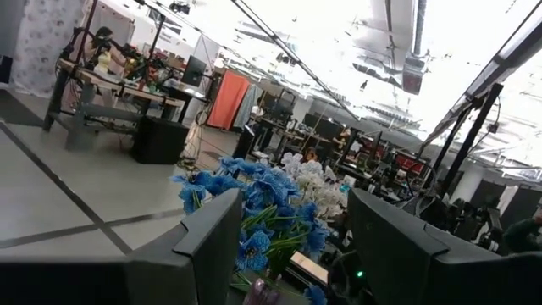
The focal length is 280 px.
For the blossom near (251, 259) and the vase to be equally far from the camera by moving only the blossom, should the blossom go toward the camera or away from the camera?
=> away from the camera
To touch the blossom, would the camera have to travel farther than the vase is from it?
=> no
